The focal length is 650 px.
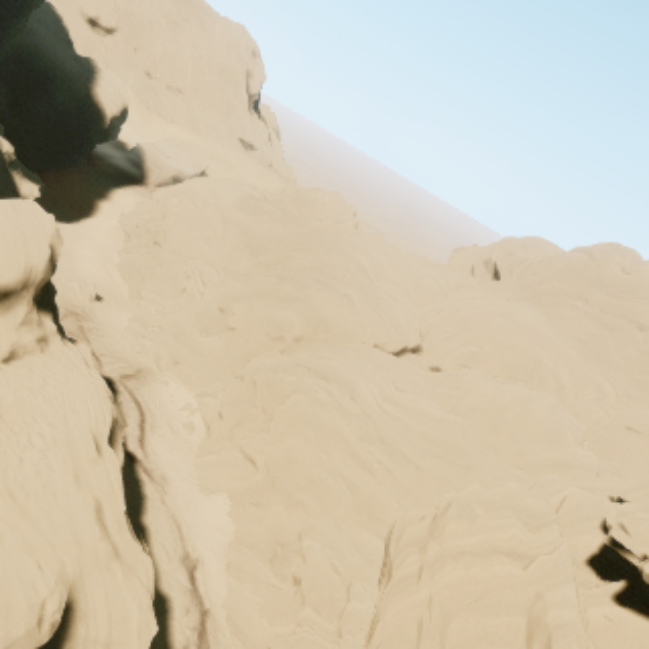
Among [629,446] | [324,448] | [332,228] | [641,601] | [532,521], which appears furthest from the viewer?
[332,228]

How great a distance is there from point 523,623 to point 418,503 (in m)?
20.7

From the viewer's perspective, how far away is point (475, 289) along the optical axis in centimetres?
5294

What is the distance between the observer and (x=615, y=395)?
46.9 m

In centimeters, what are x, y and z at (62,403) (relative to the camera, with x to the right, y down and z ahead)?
(-1153, 337, 2783)

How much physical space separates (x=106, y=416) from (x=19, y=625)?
1136cm

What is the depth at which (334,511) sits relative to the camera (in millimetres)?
36322

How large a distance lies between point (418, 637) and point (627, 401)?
111ft

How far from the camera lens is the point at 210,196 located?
58511 mm

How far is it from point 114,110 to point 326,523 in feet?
177

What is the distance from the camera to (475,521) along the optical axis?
19.3 meters

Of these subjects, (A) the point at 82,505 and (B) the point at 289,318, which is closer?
(A) the point at 82,505

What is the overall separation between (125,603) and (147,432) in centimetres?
1800

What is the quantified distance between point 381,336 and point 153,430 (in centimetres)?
1647

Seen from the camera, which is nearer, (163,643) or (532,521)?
(532,521)

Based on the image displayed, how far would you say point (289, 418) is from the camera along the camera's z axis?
38678mm

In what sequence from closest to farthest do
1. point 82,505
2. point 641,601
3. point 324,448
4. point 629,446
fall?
point 641,601
point 82,505
point 324,448
point 629,446

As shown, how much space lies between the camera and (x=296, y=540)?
116ft

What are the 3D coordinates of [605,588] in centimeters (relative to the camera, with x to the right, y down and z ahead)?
(627, 589, 1769)

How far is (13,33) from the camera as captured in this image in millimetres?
56077

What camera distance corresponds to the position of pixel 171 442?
42451mm

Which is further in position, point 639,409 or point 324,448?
point 639,409

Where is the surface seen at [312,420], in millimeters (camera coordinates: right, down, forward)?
(-1012, 5064, 38346)
